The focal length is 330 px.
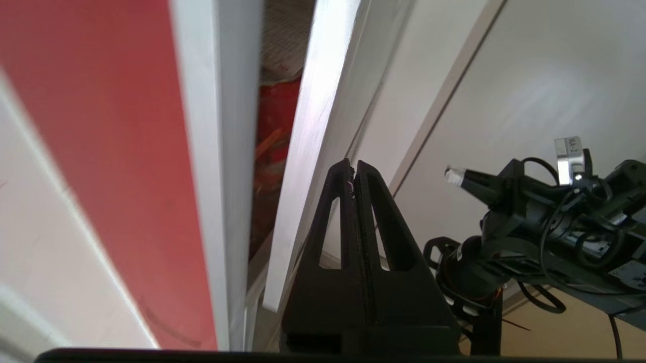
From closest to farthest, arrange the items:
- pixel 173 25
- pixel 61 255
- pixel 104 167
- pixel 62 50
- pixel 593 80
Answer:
pixel 173 25 → pixel 62 50 → pixel 104 167 → pixel 61 255 → pixel 593 80

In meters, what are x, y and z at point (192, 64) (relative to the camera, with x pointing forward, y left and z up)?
(0.168, 0.068, 0.063)

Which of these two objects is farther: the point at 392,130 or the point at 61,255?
the point at 392,130

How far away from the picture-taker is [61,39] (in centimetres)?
19.4

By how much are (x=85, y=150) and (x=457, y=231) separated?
1030 mm

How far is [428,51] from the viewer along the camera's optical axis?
0.73 meters

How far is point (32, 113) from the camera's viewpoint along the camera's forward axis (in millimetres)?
256

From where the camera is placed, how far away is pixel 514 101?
71.9 centimetres

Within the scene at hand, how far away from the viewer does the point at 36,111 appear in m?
0.25

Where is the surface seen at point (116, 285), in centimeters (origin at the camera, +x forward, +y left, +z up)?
(44.5, 28.4, -13.6)

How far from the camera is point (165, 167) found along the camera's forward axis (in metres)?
0.23

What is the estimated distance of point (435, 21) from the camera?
0.68 metres

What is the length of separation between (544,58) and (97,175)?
0.77 meters

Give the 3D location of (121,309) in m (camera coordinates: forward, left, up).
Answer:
(0.476, 0.297, -0.181)

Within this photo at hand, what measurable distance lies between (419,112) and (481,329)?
0.53 metres

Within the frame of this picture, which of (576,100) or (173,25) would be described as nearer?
(173,25)

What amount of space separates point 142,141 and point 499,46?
0.70 metres

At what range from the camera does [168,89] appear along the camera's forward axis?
0.19 meters

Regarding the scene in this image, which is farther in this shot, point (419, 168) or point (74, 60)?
point (419, 168)

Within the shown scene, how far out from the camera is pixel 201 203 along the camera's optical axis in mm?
245

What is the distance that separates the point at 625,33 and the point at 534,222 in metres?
0.47

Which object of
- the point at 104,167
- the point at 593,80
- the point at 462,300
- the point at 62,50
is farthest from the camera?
the point at 593,80

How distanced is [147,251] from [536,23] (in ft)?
2.45
